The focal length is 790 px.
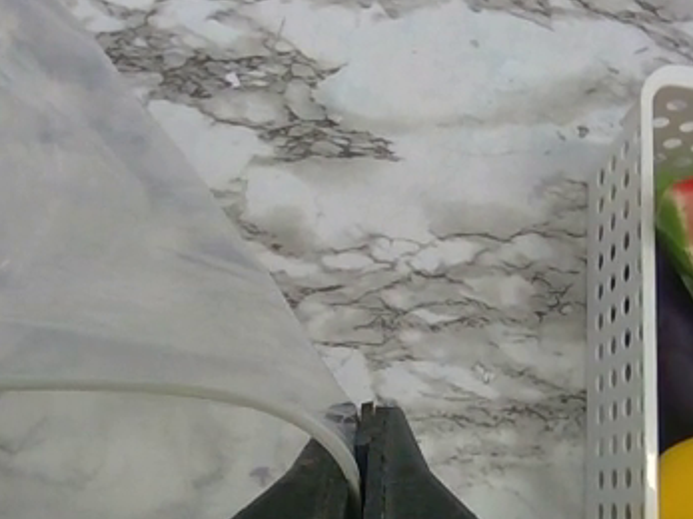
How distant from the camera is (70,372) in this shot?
0.372 meters

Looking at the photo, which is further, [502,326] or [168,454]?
[502,326]

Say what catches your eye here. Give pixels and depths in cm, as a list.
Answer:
- white basket (622, 340): 33.4 cm

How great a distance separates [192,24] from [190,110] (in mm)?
48

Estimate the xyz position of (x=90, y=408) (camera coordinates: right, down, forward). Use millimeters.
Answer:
(-114, 67, 353)

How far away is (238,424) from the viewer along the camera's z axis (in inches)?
14.06

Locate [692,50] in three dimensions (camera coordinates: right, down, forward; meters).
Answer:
(0.198, -0.119, 0.443)

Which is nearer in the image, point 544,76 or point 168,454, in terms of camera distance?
point 168,454

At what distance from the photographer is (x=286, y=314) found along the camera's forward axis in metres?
0.385

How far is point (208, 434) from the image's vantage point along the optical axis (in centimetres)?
35.5

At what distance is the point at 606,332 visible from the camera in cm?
35.5

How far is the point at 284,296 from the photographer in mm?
378

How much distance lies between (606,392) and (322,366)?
134mm

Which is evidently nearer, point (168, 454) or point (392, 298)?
point (168, 454)

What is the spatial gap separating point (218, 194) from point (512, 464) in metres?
0.192

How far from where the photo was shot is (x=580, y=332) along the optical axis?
1.268ft

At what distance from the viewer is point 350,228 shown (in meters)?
0.390

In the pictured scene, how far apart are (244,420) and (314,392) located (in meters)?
0.040
